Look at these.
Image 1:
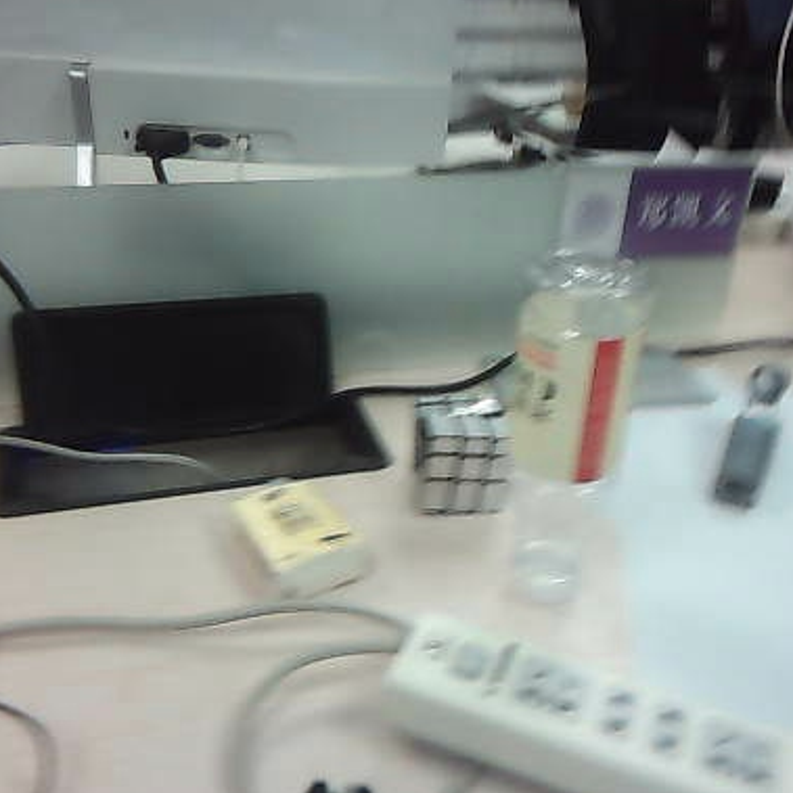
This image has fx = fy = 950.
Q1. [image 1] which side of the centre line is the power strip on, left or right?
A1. right

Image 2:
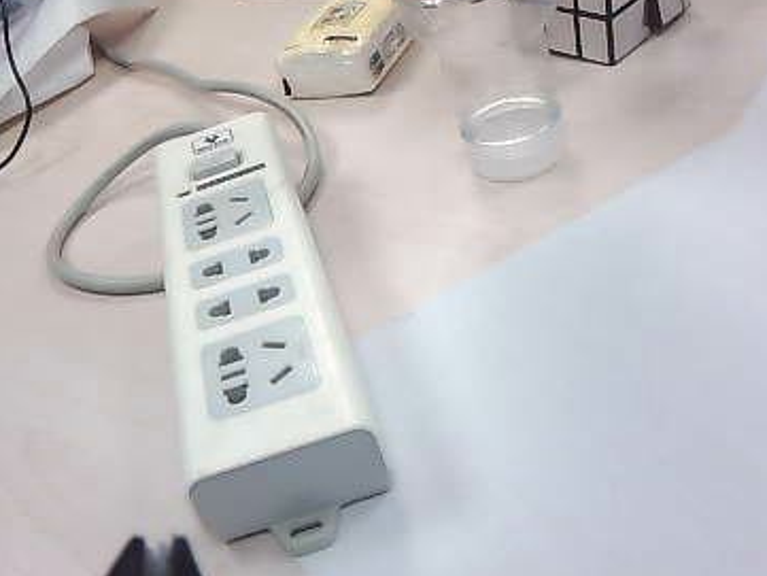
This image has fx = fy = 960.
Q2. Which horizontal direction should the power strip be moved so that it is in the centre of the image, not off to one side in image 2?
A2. right

